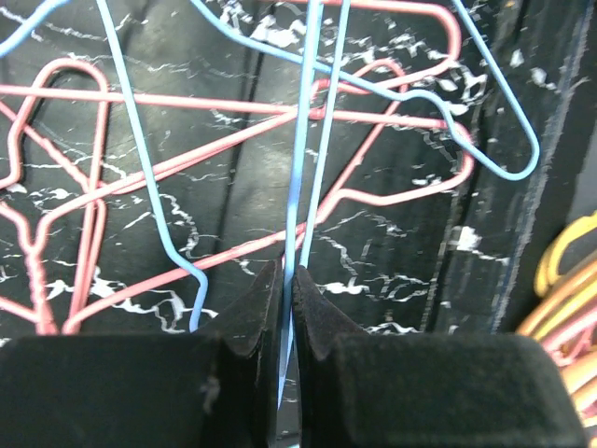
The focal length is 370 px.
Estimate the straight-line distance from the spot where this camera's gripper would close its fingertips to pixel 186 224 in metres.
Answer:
0.114

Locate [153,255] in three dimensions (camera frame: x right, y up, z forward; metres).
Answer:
(-0.089, -0.018, 0.235)

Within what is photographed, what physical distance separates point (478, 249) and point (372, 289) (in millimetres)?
112

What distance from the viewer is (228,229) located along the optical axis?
0.815 feet

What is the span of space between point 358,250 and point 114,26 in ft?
0.716

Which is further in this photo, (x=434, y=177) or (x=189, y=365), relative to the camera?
(x=434, y=177)

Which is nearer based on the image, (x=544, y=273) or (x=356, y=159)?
(x=356, y=159)

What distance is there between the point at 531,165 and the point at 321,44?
0.739 ft

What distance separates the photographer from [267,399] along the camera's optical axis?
64 mm

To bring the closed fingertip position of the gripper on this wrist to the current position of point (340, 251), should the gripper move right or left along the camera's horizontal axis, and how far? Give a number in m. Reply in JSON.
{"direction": "right", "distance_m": 0.038}

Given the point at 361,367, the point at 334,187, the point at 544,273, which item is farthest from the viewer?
the point at 544,273

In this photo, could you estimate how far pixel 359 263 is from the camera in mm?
285

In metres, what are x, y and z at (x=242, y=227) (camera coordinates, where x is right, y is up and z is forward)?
(-0.034, 0.000, 0.251)

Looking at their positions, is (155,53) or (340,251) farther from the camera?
(340,251)

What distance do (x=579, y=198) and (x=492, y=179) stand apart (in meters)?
0.110

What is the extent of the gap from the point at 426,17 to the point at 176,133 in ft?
0.683

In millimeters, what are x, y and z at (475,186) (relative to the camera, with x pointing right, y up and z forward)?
(160, 35, 317)

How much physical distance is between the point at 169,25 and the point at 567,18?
344mm

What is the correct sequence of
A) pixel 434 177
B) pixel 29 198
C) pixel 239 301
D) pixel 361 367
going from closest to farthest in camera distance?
1. pixel 361 367
2. pixel 239 301
3. pixel 29 198
4. pixel 434 177

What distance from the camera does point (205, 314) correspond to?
250mm

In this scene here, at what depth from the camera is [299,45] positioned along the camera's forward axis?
0.815ft

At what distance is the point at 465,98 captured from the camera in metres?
0.298

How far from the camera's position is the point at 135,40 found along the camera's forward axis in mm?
217

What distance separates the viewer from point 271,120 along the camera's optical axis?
24.9cm

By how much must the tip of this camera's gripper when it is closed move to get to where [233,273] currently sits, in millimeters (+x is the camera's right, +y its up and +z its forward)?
(-38, -14, 104)

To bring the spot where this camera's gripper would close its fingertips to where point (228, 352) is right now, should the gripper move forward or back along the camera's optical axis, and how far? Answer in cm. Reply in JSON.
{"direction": "back", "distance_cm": 10.9}

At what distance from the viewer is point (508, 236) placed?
335mm
